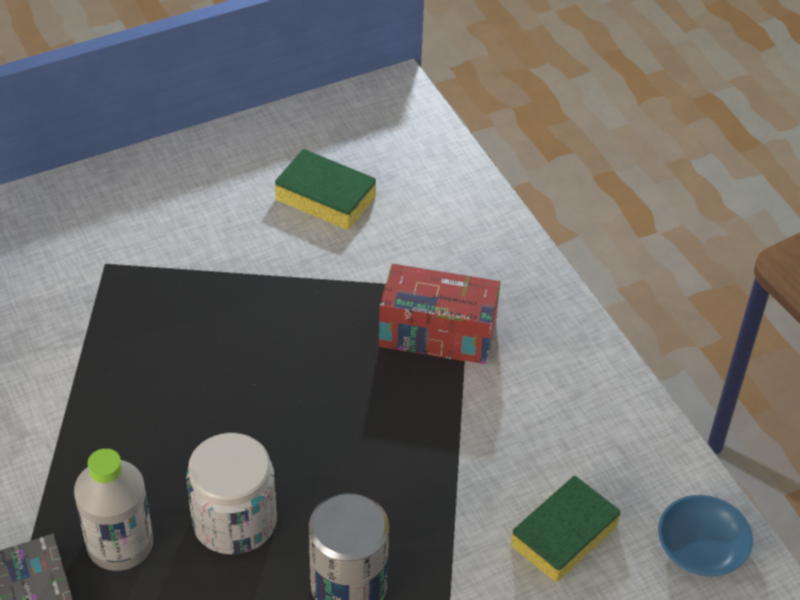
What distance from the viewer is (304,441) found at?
5.437ft

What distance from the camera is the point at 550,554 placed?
60.66 inches

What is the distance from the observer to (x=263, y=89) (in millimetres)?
1985

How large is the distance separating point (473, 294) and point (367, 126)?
0.367m

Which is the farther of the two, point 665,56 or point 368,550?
point 665,56

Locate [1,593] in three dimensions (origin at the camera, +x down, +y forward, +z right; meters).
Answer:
(0.278, 1.500, -0.377)

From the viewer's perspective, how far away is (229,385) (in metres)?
1.704

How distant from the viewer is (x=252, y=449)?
1529mm

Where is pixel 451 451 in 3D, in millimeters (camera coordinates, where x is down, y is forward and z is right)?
(158, 1653, 54)

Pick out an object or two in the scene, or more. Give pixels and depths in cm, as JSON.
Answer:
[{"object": "box", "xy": [438, 313], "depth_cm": 168.7}, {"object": "bottle", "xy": [113, 511], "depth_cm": 147.8}]

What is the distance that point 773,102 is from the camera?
10.734 ft

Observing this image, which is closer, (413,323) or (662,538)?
(662,538)

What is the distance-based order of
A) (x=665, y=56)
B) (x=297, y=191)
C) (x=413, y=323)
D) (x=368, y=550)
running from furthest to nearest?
1. (x=665, y=56)
2. (x=297, y=191)
3. (x=413, y=323)
4. (x=368, y=550)

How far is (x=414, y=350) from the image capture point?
173.7cm

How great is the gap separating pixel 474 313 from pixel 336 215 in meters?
0.251

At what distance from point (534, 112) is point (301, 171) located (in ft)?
4.687

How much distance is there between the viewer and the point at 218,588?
153.9 cm

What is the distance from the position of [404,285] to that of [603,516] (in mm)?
334
